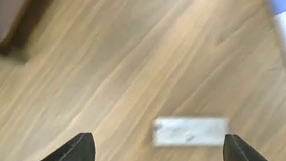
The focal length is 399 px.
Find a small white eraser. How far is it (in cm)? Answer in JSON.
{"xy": [192, 133], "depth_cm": 29.9}
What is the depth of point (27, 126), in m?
0.304
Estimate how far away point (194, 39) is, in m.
0.314
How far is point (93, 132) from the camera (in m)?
0.307
